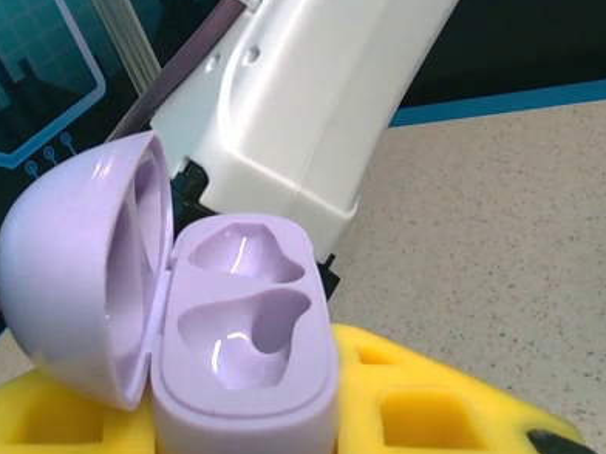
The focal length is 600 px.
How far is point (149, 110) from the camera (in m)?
0.200
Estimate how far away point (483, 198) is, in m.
0.579
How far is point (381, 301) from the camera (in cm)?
51.3
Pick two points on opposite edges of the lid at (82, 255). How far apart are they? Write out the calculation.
Real span ≈ 2.7 cm
Endpoints: (73, 386), (91, 150)
Span in the image = √((91 − 73)² + (386 − 150)²) = 237 px
